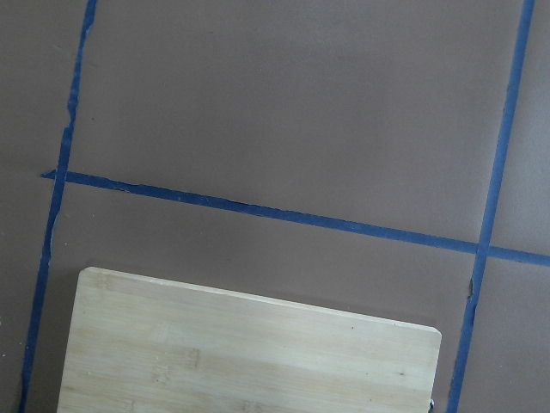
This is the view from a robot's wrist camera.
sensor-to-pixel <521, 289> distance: 375 millimetres
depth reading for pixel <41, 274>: 375 millimetres
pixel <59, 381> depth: 376 millimetres
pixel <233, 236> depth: 375 millimetres
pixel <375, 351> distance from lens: 361 millimetres
